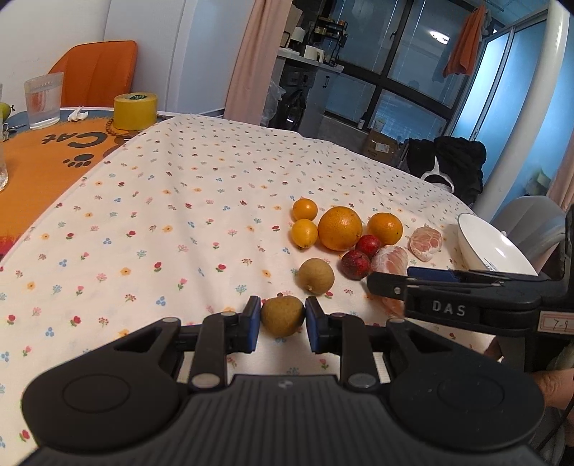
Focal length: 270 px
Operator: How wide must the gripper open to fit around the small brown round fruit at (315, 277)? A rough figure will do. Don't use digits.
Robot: three centimetres
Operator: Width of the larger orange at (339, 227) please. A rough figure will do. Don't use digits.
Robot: four centimetres
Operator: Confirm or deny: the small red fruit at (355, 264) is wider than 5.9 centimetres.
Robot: no
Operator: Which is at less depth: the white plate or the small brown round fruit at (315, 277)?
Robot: the small brown round fruit
